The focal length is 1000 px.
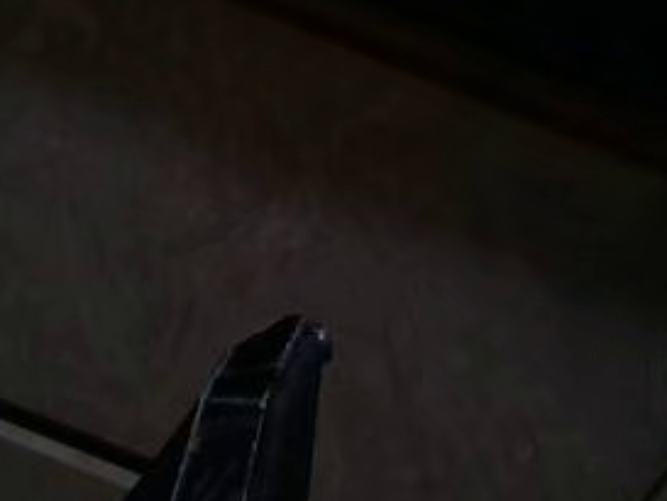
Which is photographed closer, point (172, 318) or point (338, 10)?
point (338, 10)

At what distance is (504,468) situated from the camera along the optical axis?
0.944ft

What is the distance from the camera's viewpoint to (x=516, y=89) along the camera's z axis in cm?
21.9

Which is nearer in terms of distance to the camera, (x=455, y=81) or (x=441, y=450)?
(x=455, y=81)

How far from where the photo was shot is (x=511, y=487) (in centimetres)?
29.2

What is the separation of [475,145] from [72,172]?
4.27 inches

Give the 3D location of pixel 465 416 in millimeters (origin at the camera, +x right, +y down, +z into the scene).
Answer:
(37, 47, 280)

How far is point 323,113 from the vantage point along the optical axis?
9.34 inches

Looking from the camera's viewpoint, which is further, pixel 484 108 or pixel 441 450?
pixel 441 450

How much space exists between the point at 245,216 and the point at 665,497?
0.142 metres

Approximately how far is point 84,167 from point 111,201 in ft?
0.037

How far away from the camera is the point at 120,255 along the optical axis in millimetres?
281

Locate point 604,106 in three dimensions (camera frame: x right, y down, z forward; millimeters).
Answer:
(60, -32, 216)

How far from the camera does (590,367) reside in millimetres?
258

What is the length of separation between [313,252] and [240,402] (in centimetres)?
17.2

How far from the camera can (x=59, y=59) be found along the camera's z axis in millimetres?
249

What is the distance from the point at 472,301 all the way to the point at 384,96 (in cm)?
6.1

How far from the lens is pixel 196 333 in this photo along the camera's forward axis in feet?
0.949

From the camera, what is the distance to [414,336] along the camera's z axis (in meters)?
0.268

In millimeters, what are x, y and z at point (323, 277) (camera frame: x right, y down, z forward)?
(-2, 7, 264)

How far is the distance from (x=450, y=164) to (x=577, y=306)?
0.050 metres
